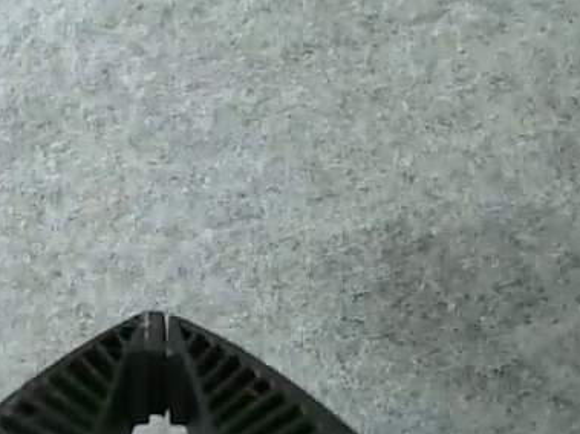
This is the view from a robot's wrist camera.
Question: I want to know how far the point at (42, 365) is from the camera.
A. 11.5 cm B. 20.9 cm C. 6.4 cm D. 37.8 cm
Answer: B

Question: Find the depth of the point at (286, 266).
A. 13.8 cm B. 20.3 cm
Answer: B

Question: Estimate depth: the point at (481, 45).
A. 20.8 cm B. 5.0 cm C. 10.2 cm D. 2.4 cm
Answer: A

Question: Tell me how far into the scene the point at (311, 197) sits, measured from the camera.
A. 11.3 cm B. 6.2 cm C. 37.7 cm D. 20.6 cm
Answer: D

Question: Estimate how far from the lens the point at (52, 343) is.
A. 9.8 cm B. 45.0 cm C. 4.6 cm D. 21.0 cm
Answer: D

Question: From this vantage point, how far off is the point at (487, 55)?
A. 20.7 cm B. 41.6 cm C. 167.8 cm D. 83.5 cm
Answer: A

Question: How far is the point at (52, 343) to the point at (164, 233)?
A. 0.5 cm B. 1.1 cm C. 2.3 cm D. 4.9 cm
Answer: D

